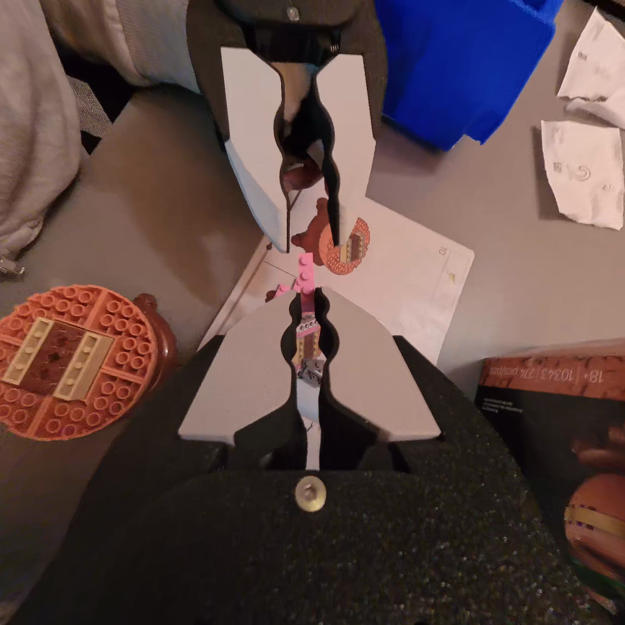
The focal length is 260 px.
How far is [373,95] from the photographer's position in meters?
0.134

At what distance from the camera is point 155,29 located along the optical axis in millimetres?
188

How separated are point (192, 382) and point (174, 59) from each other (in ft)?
0.850

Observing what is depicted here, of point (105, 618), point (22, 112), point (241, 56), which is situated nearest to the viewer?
point (105, 618)

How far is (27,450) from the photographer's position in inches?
6.78

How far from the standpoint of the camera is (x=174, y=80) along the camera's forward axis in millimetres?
220

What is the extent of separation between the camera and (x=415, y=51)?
19.5 cm

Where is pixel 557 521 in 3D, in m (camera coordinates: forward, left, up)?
(0.133, -0.124, -0.106)

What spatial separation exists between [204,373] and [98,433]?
165mm

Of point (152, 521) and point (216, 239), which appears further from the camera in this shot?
point (216, 239)

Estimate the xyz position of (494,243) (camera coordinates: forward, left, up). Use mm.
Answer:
(250, -173, 66)

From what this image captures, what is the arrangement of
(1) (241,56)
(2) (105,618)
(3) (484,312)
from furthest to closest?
(3) (484,312)
(1) (241,56)
(2) (105,618)

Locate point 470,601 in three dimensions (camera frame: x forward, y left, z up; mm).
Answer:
(38, -23, -42)

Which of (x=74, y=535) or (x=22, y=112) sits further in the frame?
(x=22, y=112)

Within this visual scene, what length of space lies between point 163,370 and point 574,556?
9.30 inches

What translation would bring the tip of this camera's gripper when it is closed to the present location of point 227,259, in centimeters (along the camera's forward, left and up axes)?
(7.0, 6.8, 3.3)

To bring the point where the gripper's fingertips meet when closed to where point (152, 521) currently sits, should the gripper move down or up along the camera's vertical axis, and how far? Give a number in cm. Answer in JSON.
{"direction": "down", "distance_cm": 4.7}

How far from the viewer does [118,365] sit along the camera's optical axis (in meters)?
0.143

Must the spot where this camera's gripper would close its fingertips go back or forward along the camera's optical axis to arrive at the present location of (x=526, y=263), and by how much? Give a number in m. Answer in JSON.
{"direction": "forward", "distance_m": 0.107}

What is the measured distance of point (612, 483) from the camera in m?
0.120

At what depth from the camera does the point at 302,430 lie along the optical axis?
197 mm

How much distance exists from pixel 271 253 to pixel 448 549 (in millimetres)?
205

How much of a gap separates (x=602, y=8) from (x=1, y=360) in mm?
706

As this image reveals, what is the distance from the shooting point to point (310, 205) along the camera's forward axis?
23.2cm

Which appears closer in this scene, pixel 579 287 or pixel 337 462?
pixel 337 462

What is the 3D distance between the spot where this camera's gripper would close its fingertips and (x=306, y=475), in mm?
101

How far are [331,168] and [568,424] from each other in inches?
7.53
